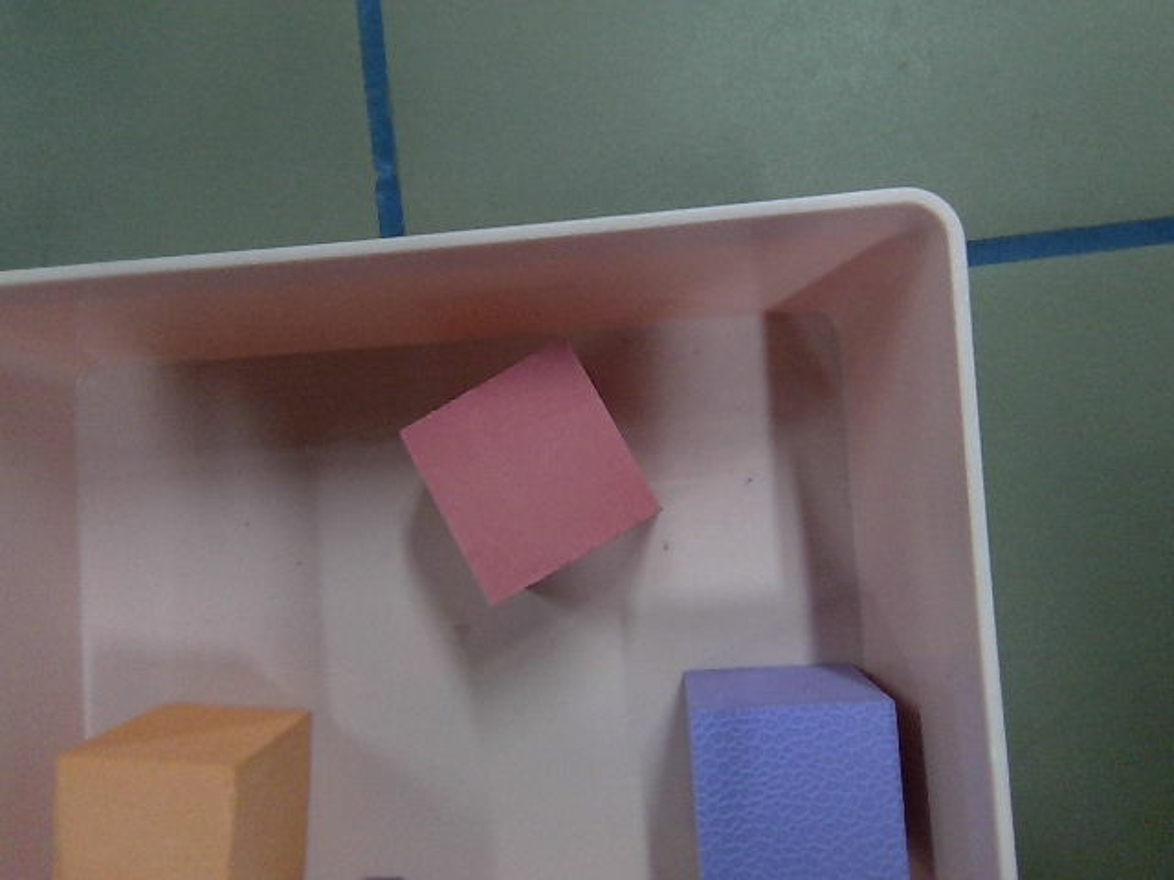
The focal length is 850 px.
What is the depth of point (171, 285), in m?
0.24
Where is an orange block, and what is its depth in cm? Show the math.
Location: (193, 792)
Endpoints: (57, 792), (307, 792)
Size in pixels = 307 − 57 = 250 px
Actual size ≈ 8.1 cm
Distance from the camera = focal length × actual size ÷ size in pixels = 850 × 8.1 ÷ 250 = 27.5 cm
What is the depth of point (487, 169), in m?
0.33
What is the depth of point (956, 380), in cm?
21.7
